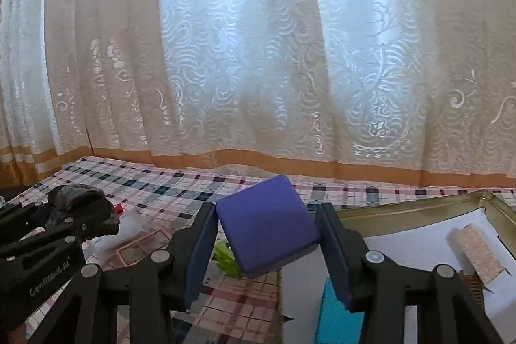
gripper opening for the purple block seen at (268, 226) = 4 centimeters.
